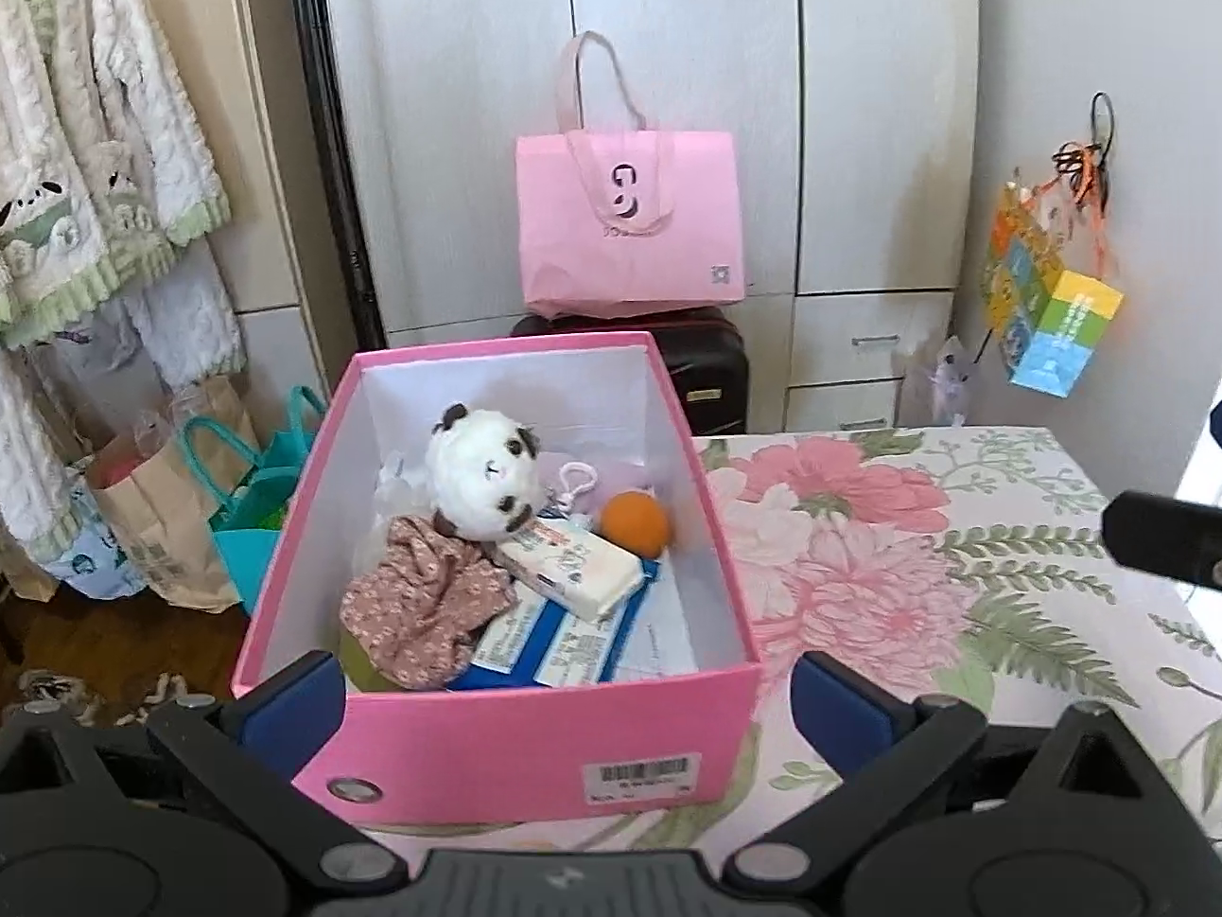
Ignore everything else; how wide is the white panda plush near [481, 458]? Tell me briefly.
=> To fit around the white panda plush near [481, 458], the fingers should spread 2.4 in.
Could you estimate how far the orange ball near [634, 521] is from the camera? Tell me briefly.
=> The camera sees the orange ball near [634, 521] at a depth of 16.5 in.
